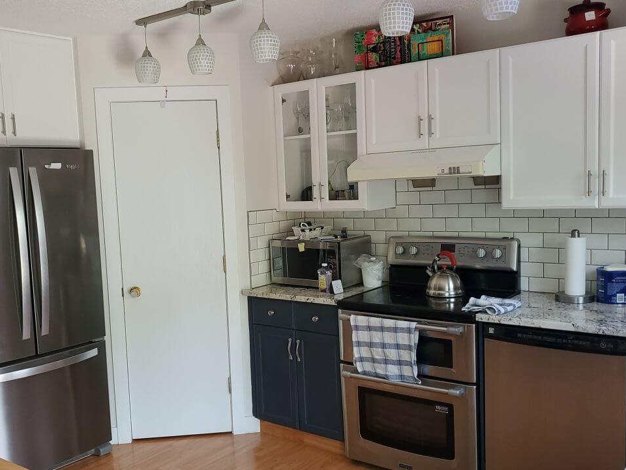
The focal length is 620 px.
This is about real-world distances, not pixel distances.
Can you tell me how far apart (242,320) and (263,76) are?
4.99 ft

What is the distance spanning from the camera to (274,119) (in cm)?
384

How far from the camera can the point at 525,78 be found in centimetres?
300

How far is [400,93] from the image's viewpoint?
337 centimetres

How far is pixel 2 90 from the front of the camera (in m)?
3.18

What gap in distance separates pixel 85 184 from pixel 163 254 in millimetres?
620

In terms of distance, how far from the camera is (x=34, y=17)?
304cm

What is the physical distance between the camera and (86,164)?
134 inches

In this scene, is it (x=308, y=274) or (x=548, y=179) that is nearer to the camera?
(x=548, y=179)

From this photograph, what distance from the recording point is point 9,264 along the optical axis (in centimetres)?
309

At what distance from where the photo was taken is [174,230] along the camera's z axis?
371cm

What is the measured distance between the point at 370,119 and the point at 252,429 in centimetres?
203

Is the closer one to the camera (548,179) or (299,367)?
(548,179)

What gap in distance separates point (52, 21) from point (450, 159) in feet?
7.06

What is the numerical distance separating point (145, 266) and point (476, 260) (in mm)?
1929

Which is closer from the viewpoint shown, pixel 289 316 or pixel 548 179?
pixel 548 179

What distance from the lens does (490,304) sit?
299 centimetres

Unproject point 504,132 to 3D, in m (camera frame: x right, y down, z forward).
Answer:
(0.94, -0.50, 3.08)

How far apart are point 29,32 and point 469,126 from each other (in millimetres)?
2385

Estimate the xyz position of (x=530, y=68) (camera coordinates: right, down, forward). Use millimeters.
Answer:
(1036, -792, 2990)

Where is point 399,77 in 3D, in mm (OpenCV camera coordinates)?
(466, -851, 3359)
